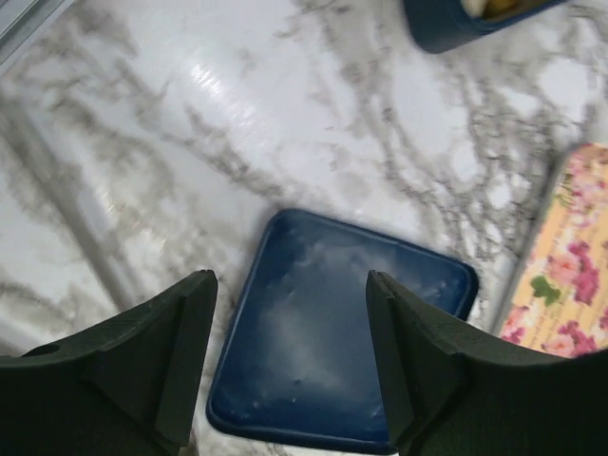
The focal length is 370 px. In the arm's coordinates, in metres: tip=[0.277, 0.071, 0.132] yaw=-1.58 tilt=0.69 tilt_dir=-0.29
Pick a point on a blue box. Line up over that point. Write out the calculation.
Blue box: at (442, 26)
Spot straight below the gripper: (258, 222)
Gap right in the picture ≈ 0.109 m
Gap up in the picture ≈ 0.124 m
Picture right, in the arm's axes = (cos(yaw), sin(yaw)) = (cos(-1.58), sin(-1.58)) = (-0.009, -1.000)
Picture up, in the arm's axes = (-sin(yaw), cos(yaw)) = (1.000, -0.009)
Move = gap right × picture right + gap up × picture up = 0.109 × (-0.009, -1.000) + 0.124 × (1.000, -0.009) = (0.123, -0.110) m
Target = tip + move = (0.277, 0.071) + (0.123, -0.110) = (0.400, -0.039) m
Distance to move = √(0.123² + (-0.110)²) = 0.165 m
Already lined up (within 0.02 m)? 0.165 ≥ 0.02, so no
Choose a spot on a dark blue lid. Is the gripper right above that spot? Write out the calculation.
Dark blue lid: at (296, 379)
Spot straight below the gripper: (258, 222)
Gap right in the picture ≈ 0.027 m
Gap up in the picture ≈ -0.130 m
Picture right, in the arm's axes = (cos(yaw), sin(yaw)) = (cos(-1.58), sin(-1.58)) = (-0.009, -1.000)
Picture up, in the arm's axes = (-sin(yaw), cos(yaw)) = (1.000, -0.009)
Move = gap right × picture right + gap up × picture up = 0.027 × (-0.009, -1.000) + (-0.130) × (1.000, -0.009) = (-0.130, -0.026) m
Target = tip + move = (0.277, 0.071) + (-0.130, -0.026) = (0.147, 0.045) m
Distance to move = √((-0.130)² + (-0.026)²) = 0.133 m
Lined up (within 0.02 m)? 0.133 ≥ 0.02, so no
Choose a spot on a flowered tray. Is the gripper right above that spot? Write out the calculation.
Flowered tray: at (558, 315)
Spot straight below the gripper: (258, 222)
Gap right in the picture ≈ 0.272 m
Gap up in the picture ≈ -0.099 m
Picture right, in the arm's axes = (cos(yaw), sin(yaw)) = (cos(-1.58), sin(-1.58)) = (-0.009, -1.000)
Picture up, in the arm's axes = (-sin(yaw), cos(yaw)) = (1.000, -0.009)
Move = gap right × picture right + gap up × picture up = 0.272 × (-0.009, -1.000) + (-0.099) × (1.000, -0.009) = (-0.101, -0.271) m
Target = tip + move = (0.277, 0.071) + (-0.101, -0.271) = (0.176, -0.200) m
Distance to move = √((-0.101)² + (-0.271)²) = 0.289 m
Lined up (within 0.02 m)? 0.289 ≥ 0.02, so no
